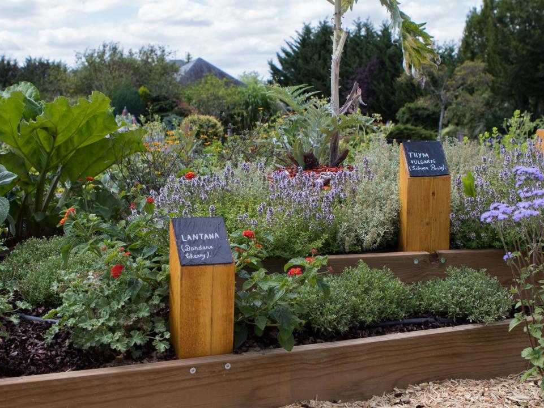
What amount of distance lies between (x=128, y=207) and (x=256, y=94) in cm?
1245

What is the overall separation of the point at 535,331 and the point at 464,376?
1.91ft

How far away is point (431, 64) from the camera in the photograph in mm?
5390

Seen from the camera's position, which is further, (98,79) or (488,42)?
(488,42)

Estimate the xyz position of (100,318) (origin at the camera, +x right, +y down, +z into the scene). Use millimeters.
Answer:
(-697, 465, 2238)

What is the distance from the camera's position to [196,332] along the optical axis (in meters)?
2.26

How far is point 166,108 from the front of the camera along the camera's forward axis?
17.2 meters

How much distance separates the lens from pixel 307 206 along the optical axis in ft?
10.8

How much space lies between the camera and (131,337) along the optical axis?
7.68ft

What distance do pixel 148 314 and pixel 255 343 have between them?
52 centimetres

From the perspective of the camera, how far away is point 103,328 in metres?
2.21

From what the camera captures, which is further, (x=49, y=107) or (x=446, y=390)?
(x=49, y=107)

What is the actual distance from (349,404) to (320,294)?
1.65 feet

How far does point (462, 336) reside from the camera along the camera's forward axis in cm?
272

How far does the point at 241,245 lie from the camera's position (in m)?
2.43

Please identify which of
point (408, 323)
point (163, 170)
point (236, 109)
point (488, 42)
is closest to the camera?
point (408, 323)

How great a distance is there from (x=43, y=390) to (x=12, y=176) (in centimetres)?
140

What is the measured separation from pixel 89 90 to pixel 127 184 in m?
19.7

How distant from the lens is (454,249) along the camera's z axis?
11.7 ft

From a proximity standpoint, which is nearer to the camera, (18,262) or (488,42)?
(18,262)

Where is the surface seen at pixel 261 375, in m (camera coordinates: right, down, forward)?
(-0.04, 0.73, 2.35)

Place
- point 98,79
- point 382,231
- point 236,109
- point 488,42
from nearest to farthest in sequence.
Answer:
point 382,231 < point 236,109 < point 98,79 < point 488,42

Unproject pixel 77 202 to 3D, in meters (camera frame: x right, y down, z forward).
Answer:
(-1.32, -0.01, 3.76)
